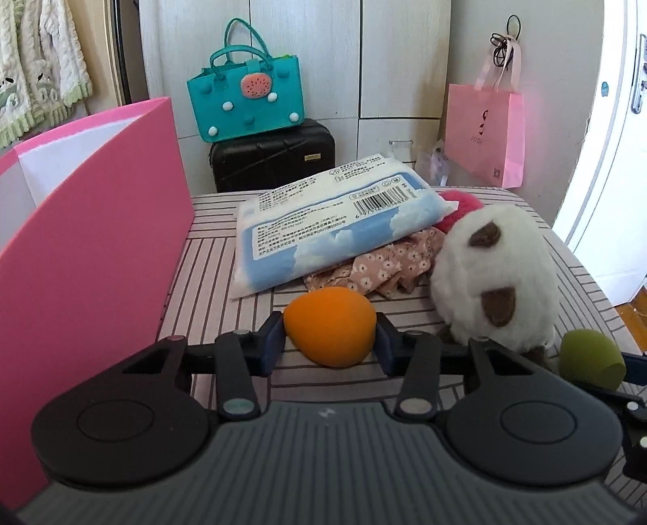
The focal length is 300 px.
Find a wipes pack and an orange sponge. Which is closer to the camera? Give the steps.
Wipes pack: pixel (308, 225), depth: about 18.8 cm
Orange sponge: pixel (328, 323), depth: about 13.2 cm
Depths: 13.2 < 18.8
Closer: orange sponge
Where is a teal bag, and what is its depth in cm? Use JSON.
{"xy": [257, 95], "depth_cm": 69.3}
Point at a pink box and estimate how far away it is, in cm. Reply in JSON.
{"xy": [97, 210], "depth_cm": 10.4}
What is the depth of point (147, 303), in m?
0.151
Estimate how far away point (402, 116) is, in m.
1.017
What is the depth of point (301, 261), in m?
0.175
